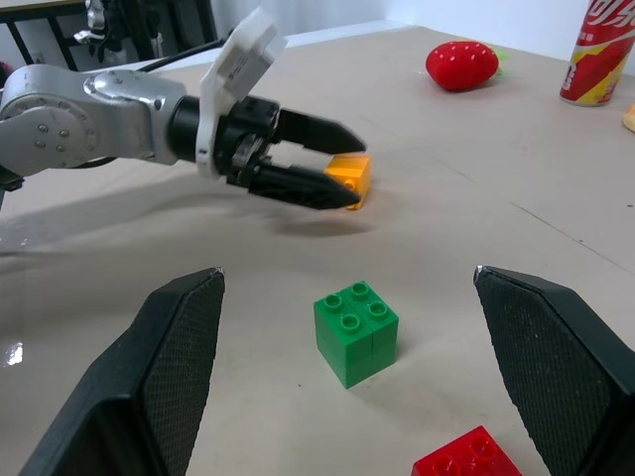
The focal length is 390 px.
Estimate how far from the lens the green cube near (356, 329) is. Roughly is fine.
It's 18 cm away.

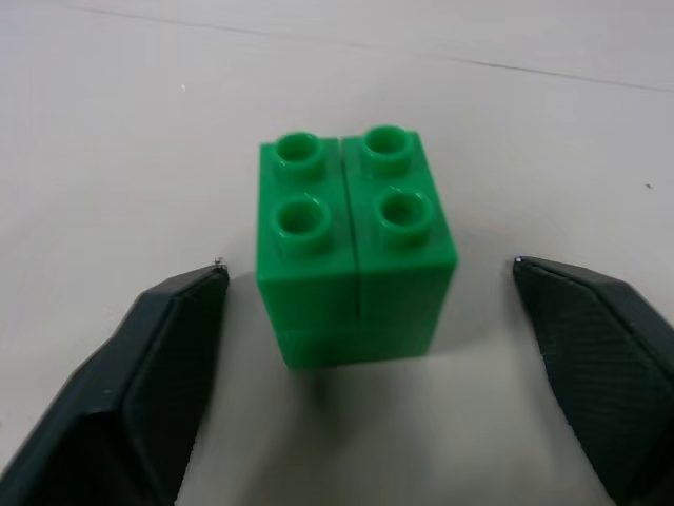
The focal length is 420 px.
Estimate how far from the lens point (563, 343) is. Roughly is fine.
It's 8 cm away.

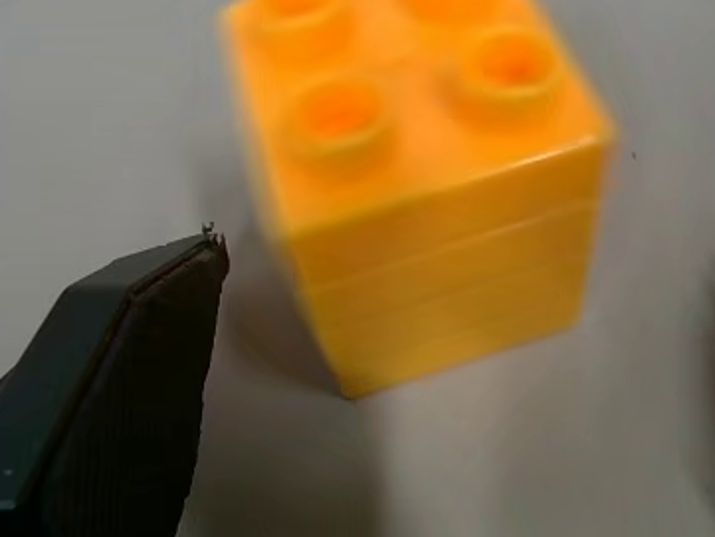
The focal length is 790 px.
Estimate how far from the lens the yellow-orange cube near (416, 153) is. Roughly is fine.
It's 7 cm away.

